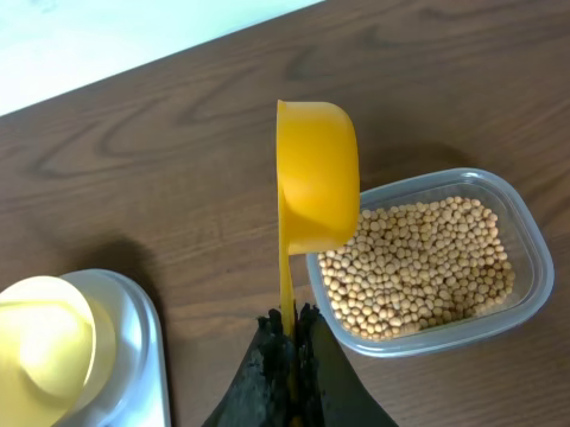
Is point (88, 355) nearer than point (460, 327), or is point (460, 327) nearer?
point (460, 327)

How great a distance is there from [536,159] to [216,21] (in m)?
0.38

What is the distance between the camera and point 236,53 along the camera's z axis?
1.543 ft

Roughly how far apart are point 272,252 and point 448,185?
0.550 feet

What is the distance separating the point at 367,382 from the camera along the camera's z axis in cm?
31.8

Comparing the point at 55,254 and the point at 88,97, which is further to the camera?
the point at 88,97

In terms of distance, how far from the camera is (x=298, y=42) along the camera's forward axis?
0.46 metres

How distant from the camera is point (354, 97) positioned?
0.42 metres

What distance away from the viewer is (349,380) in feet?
0.22

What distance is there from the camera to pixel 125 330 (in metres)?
0.33

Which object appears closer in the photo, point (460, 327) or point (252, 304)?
point (460, 327)

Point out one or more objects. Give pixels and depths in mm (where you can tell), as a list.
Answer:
- scoop (320, 178)
- bowl (31, 349): 331 mm
- scale (144, 355): 329 mm
- tub (533, 242): 261 mm

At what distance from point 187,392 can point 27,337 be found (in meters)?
0.15

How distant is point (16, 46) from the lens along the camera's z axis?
1.396 feet

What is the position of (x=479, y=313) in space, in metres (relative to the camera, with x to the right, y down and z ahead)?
(0.145, 0.075, 0.288)

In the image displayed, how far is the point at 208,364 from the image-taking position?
0.34 metres

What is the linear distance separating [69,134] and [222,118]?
0.20 metres

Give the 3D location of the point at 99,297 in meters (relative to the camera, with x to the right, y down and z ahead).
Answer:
(-0.166, 0.075, 0.342)
